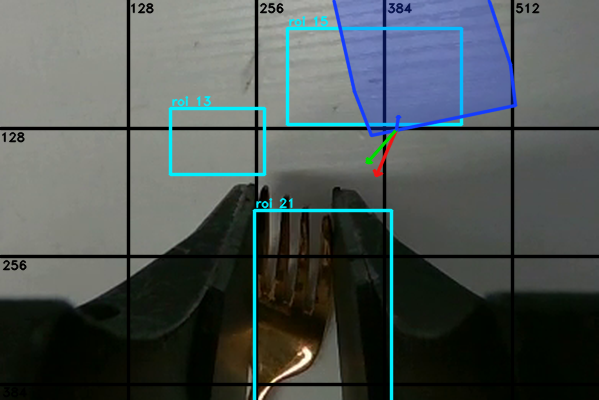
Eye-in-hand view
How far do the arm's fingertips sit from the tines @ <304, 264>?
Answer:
1.7cm
